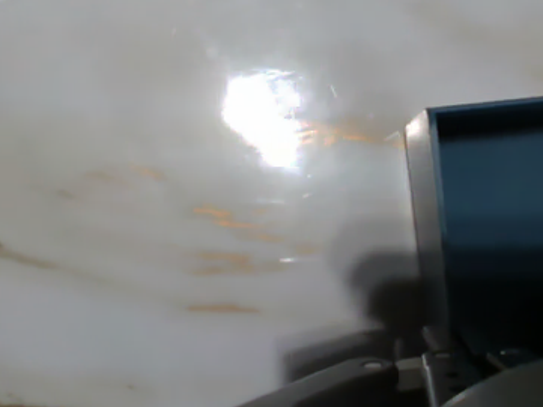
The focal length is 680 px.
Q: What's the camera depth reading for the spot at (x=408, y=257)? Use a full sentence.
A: The depth at the spot at (x=408, y=257) is 27 centimeters.
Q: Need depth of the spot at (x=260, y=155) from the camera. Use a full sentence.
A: The distance from the camera to the spot at (x=260, y=155) is 28 centimeters.
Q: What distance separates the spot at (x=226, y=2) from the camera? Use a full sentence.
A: The photo places the spot at (x=226, y=2) at a depth of 28 centimeters.
